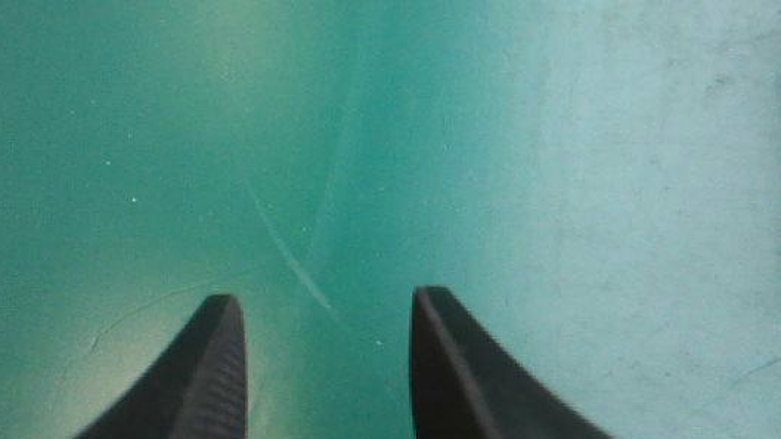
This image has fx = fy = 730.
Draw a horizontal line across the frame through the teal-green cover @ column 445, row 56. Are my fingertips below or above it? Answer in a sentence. The fingertips appear below the teal-green cover @ column 445, row 56 in the frame.
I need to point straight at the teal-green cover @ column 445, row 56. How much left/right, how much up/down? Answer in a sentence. Pointing the fingers straight at the teal-green cover @ column 445, row 56 calls for a shift of 1.9 inches to the right and 0.3 inches up.
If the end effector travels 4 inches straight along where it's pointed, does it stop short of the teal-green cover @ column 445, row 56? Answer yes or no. yes
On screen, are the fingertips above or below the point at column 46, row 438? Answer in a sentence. The fingertips appear above the point at column 46, row 438 in the photo.
